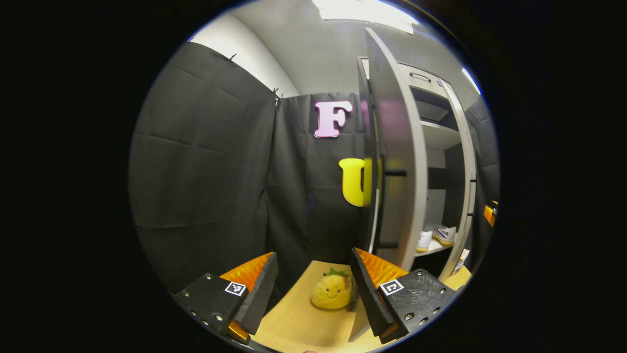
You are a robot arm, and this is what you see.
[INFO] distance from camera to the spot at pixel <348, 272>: 59.2 centimeters
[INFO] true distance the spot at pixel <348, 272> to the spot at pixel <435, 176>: 65.3 centimeters
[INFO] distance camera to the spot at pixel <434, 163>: 55.7 centimeters
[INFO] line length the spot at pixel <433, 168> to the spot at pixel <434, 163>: 3.0 centimeters
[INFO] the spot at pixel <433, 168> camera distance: 55.9 centimeters
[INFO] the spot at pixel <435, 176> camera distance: 56.3 centimeters
